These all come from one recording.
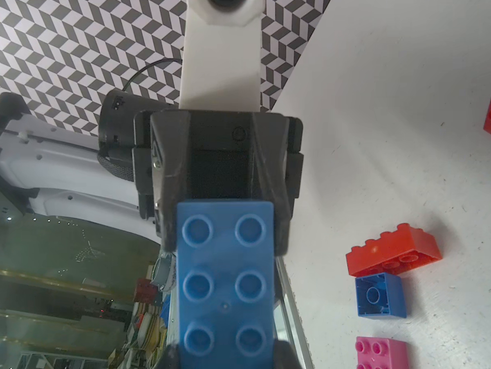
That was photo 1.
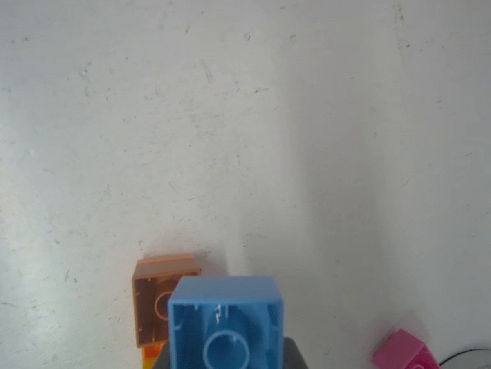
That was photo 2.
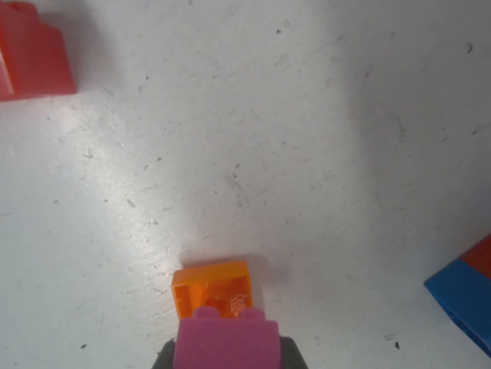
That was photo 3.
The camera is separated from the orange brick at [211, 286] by 11.0 cm.
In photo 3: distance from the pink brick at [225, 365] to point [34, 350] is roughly 10.6 cm
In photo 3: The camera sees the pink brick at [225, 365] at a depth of 7.5 cm.
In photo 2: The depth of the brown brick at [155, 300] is 13.1 cm.
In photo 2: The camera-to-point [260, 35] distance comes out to 17.8 cm.
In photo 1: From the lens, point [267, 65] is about 56.8 cm away.
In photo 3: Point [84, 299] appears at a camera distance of 11.2 cm.
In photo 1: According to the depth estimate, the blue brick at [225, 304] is 8.7 cm from the camera.
